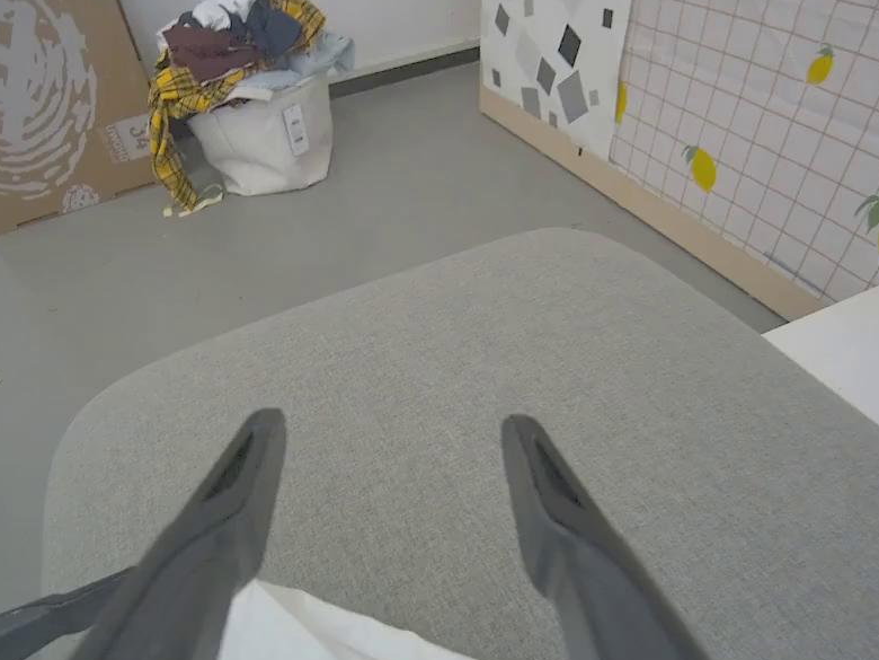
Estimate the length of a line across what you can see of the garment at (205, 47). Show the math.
Actual size ≈ 14.9 cm
Endpoints: (172, 61), (233, 37)
Size in pixels = √((233 - 172)² + (61 - 37)²) = 66 px
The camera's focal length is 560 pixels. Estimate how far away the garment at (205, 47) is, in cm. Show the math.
Distance from the camera = focal length · actual size / size in pixels = 560 · 14.9 / 66 = 126.4 cm
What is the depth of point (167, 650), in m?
0.063
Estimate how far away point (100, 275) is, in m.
1.334
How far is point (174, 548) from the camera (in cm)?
7.5
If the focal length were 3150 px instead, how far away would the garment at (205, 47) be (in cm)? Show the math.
Distance from the camera = focal length · actual size / size in pixels = 3150 · 14.9 / 66 = 711.1 cm
